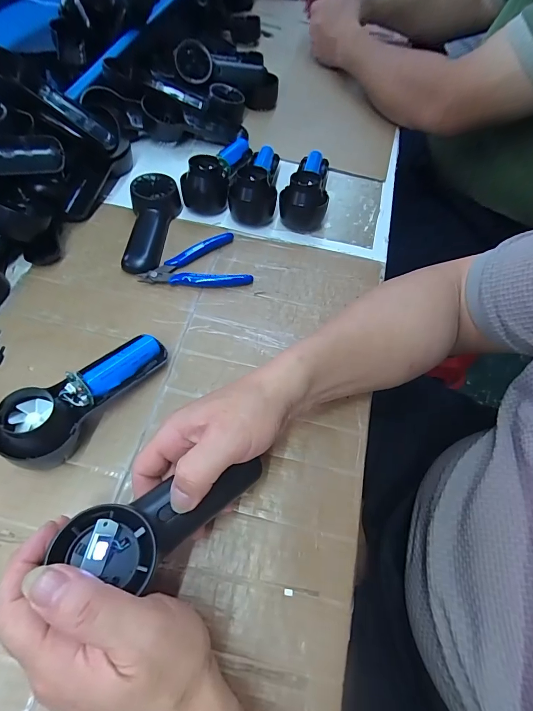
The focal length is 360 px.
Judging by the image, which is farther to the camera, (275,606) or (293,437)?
(293,437)

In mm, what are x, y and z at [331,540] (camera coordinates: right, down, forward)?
(52, 148, 289)

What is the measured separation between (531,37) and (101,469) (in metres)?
0.679

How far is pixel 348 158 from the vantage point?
2.211ft

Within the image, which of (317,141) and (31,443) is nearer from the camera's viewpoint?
(31,443)

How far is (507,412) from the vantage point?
1.063 feet

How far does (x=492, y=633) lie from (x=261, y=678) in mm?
161

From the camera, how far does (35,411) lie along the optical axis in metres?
0.281

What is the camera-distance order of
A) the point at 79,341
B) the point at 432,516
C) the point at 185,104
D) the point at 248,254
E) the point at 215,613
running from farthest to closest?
the point at 185,104 > the point at 248,254 > the point at 79,341 > the point at 432,516 > the point at 215,613

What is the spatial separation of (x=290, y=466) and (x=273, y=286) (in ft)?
0.670

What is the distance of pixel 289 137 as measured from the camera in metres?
0.666

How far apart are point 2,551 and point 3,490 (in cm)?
4.6

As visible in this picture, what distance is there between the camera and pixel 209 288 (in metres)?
0.409

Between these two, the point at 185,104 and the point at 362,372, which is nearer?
the point at 362,372

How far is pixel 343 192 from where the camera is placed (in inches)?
20.37

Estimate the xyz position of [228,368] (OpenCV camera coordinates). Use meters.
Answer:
(-0.038, 0.013, 0.360)

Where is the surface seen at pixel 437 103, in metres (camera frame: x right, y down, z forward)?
(0.240, -0.354, 0.508)

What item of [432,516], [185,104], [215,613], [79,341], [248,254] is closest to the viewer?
[215,613]

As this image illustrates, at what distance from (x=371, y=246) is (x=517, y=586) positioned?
14.57 inches

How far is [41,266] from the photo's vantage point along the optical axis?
407 millimetres

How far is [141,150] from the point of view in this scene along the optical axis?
520 millimetres

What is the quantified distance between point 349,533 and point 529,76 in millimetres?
586

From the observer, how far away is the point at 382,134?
25.04 inches
